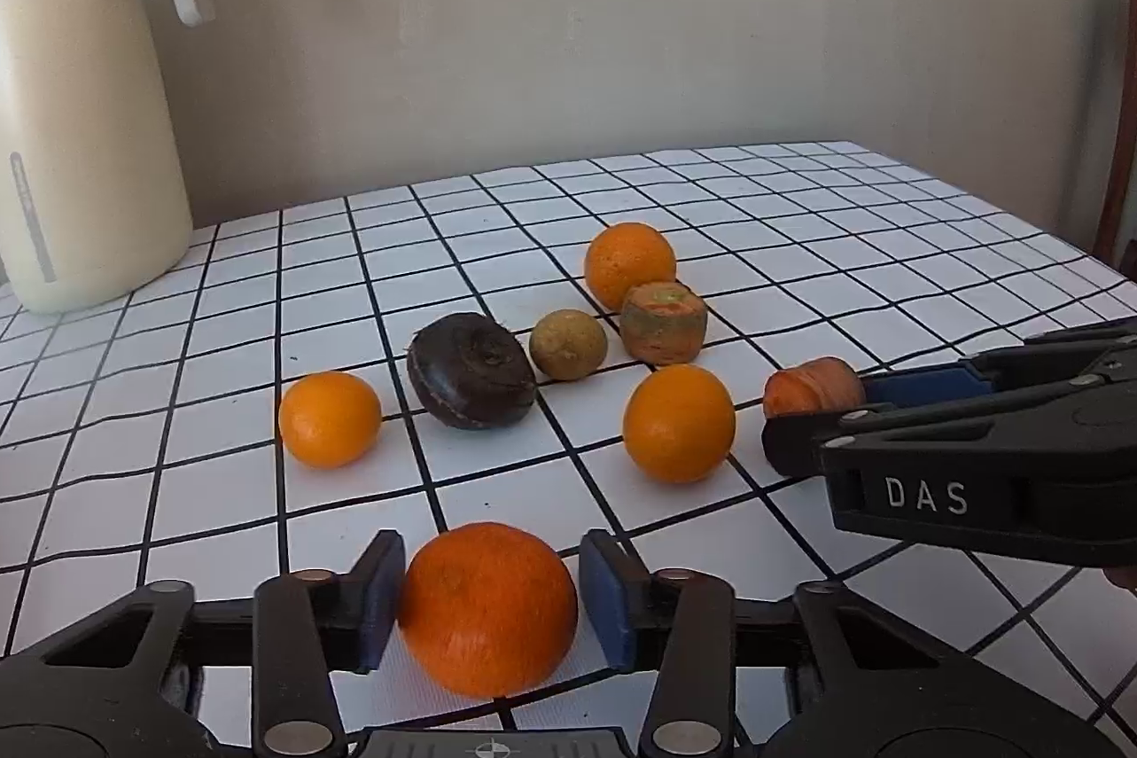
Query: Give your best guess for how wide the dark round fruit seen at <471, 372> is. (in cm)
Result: 4.0cm
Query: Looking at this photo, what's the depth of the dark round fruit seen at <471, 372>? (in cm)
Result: 21.5cm
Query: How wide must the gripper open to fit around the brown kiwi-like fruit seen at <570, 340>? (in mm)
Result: 28mm
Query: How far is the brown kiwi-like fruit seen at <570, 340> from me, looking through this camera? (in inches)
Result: 9.3in
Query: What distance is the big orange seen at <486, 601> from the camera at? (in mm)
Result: 121mm
